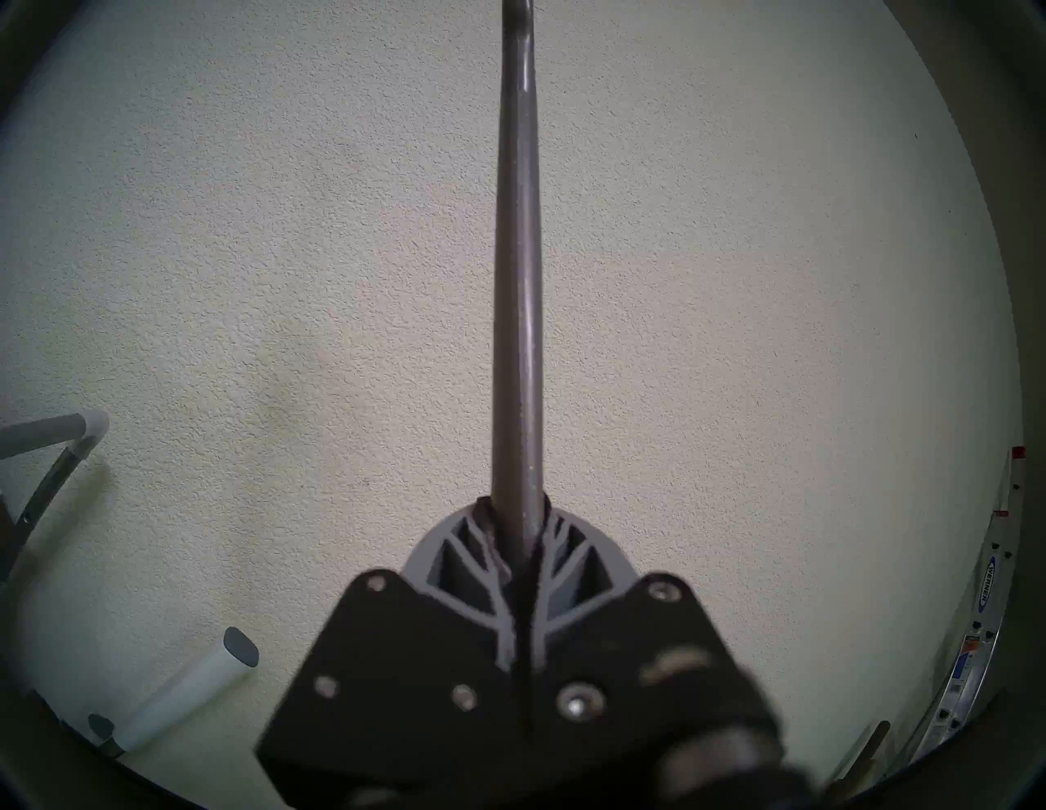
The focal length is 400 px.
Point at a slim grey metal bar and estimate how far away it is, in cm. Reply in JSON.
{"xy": [515, 283], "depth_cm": 11.0}
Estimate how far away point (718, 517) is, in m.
0.387
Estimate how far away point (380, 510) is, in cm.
28.3
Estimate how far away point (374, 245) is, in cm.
27.9
